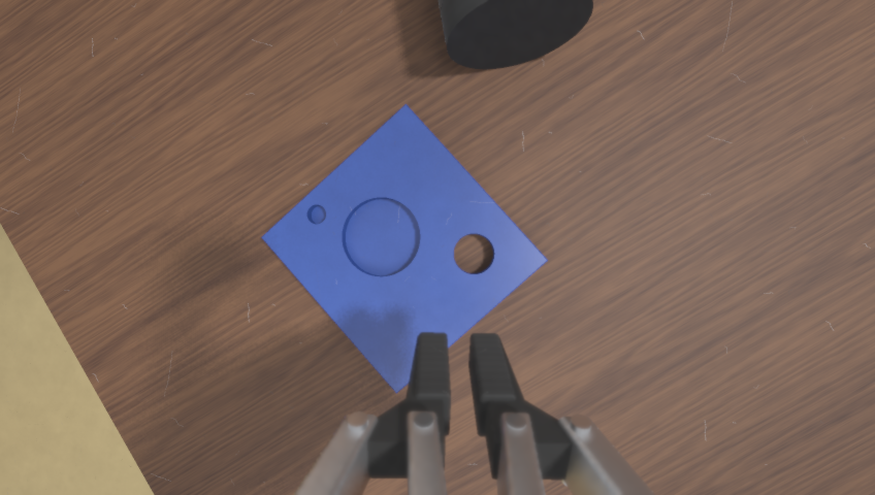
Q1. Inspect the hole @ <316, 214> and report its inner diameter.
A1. approx. 10mm

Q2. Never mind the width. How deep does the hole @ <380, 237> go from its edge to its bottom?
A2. approx. 6mm

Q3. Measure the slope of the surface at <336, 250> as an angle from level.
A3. approx. 1°

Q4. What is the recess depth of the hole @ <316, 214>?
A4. approx. 6mm

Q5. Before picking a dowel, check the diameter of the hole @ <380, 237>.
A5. approx. 41mm

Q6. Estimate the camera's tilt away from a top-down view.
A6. approx. 4°

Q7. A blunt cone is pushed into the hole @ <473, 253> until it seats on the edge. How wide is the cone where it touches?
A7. approx. 21mm

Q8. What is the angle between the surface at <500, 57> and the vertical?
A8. approx. 0°

